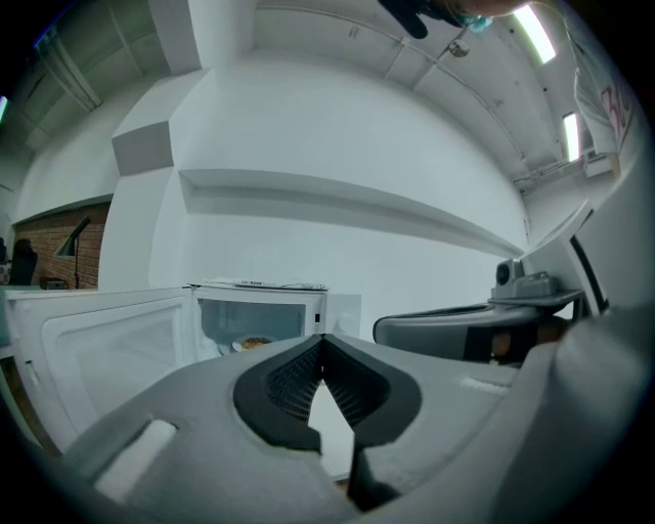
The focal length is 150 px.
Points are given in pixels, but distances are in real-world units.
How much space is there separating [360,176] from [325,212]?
249 millimetres

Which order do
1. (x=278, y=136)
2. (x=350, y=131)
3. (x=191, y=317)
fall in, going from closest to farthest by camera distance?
(x=191, y=317), (x=278, y=136), (x=350, y=131)

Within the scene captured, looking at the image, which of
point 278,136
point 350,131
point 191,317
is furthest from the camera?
point 350,131

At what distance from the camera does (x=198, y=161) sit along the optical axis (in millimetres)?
496

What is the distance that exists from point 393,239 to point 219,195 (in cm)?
98.5

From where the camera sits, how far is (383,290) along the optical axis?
825mm

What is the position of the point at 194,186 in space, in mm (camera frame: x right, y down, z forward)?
(-680, -377, 612)

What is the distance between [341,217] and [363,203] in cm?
17.2

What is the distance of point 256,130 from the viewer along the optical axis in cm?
57.6

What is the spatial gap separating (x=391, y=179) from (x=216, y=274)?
3.244 ft

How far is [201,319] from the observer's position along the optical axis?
33.0 cm

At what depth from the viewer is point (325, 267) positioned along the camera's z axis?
75.5 cm

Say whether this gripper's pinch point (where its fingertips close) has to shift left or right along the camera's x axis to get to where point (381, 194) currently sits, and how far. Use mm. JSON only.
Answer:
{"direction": "right", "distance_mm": 274}

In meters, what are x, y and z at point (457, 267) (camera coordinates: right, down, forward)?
(1.066, 0.067, 1.029)

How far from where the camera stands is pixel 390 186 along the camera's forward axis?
72.0 cm

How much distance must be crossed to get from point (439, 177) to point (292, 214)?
3.395 feet

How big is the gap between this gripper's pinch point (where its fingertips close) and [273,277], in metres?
0.631

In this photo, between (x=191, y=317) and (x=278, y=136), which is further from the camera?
(x=278, y=136)

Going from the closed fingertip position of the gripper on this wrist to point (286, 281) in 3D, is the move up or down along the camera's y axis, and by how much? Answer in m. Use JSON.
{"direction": "down", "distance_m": 0.052}

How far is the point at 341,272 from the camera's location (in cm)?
77.2

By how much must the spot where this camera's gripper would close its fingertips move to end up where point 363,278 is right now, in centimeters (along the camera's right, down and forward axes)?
(19.0, 5.1, 69.1)

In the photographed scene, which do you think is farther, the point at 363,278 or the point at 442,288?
the point at 442,288

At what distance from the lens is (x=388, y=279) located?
2.755 ft

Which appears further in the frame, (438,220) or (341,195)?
(438,220)

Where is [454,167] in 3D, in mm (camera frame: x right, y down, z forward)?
(1090, -783, 968)

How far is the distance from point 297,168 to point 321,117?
415 millimetres

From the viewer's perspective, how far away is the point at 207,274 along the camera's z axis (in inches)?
24.01
